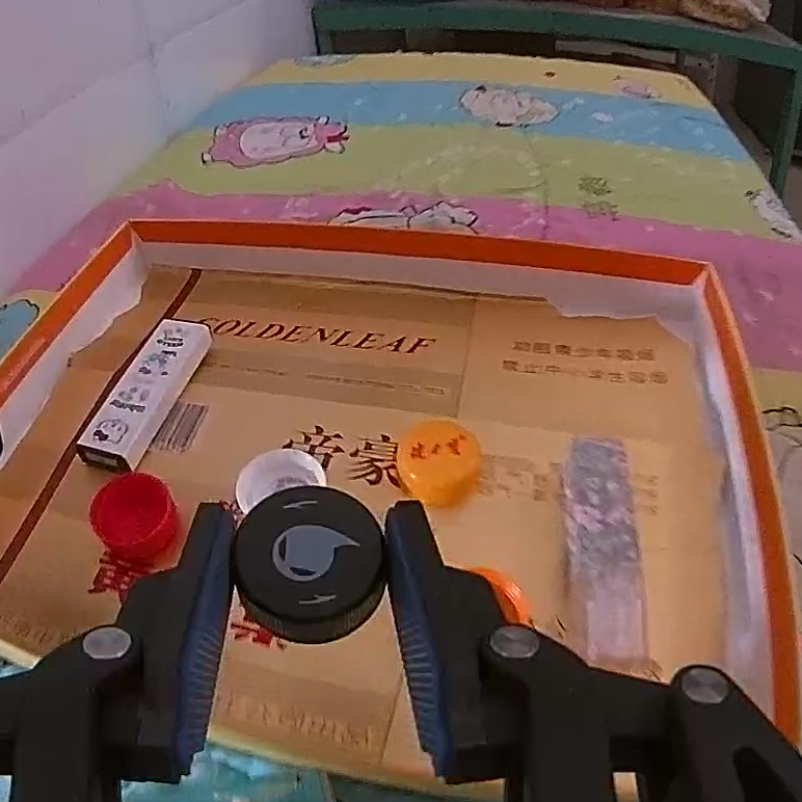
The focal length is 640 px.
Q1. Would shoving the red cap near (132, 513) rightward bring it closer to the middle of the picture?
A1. Yes.

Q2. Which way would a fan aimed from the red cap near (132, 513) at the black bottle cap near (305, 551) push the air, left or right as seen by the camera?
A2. Right.

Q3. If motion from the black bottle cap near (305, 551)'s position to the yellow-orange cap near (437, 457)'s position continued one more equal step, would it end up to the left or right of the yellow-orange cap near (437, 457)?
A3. Right.

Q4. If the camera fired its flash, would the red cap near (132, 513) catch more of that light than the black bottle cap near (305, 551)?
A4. No.

